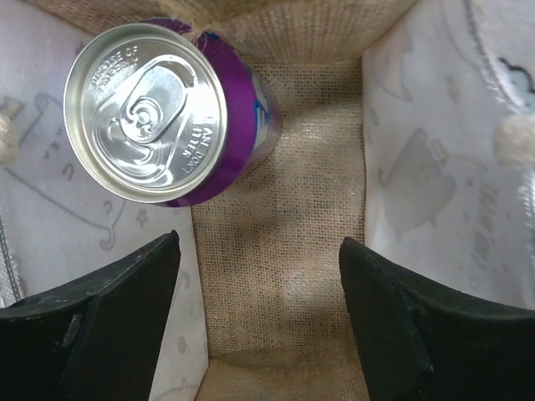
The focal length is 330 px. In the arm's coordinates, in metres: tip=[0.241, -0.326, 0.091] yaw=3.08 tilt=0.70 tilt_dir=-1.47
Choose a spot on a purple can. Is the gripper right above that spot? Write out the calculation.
Purple can: at (170, 117)
Spot straight below the gripper: (273, 212)
Gap right in the picture ~ -0.021 m
Gap up in the picture ~ 0.053 m
Picture right, in the arm's axes = (cos(yaw), sin(yaw)) = (cos(3.08), sin(3.08)) = (-0.998, 0.062)
Picture up, in the arm's axes = (-sin(yaw), cos(yaw)) = (-0.062, -0.998)
Move = gap right * picture right + gap up * picture up = -0.021 * (-0.998, 0.062) + 0.053 * (-0.062, -0.998) = (0.018, -0.054) m
Goal = tip + move = (0.241, -0.326) + (0.018, -0.054) = (0.259, -0.380) m
Distance to move = sqrt(0.018**2 + (-0.054)**2) = 0.057 m
Lined up (within 0.02 m)? 0.057 >= 0.02, so no
